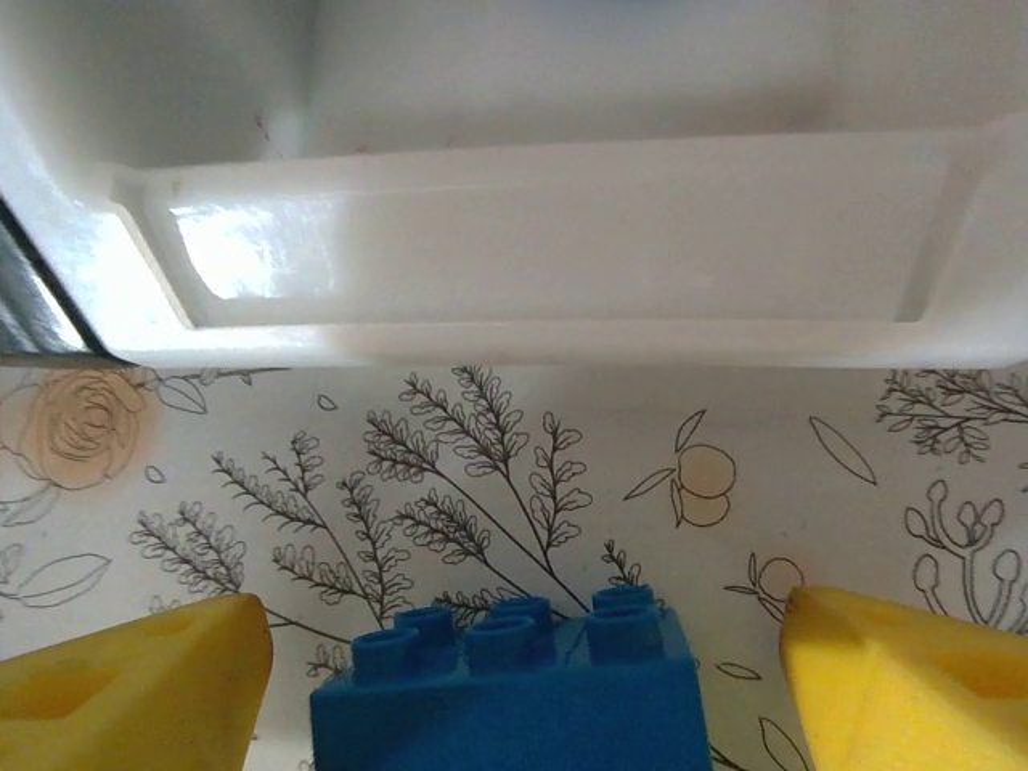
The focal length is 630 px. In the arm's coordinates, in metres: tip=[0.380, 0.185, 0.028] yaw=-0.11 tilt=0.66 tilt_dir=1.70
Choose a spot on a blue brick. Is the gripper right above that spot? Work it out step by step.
Blue brick: at (506, 691)
Going straight down, the gripper lands at: (526, 624)
Offset right in the image ≈ 0.001 m
Offset up in the image ≈ -0.005 m
Image right, in the arm's axes = (cos(yaw), sin(yaw)) = (cos(-0.11), sin(-0.11)) = (0.994, -0.110)
Image up, in the arm's axes = (-sin(yaw), cos(yaw)) = (0.110, 0.994)
Move = offset right * image right + offset up * image up = 0.001 * (0.994, -0.110) + (-0.005) * (0.110, 0.994) = (0.000, -0.005) m
Goal = tip + move = (0.380, 0.185) + (0.000, -0.005) = (0.380, 0.180) m
Distance to move = sqrt(0.000^2 + (-0.005)^2) = 0.005 m
Lined up (within 0.02 m)? 0.005 < 0.02, so yes
